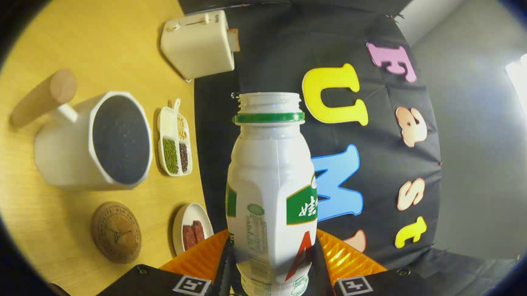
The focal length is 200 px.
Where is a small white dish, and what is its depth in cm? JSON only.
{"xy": [192, 212], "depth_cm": 43.8}
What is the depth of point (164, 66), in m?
0.504
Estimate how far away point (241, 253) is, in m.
0.107
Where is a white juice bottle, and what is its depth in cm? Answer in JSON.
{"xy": [270, 183], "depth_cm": 9.2}
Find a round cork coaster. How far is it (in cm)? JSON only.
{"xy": [122, 229], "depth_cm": 19.7}
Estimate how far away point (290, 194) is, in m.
0.094
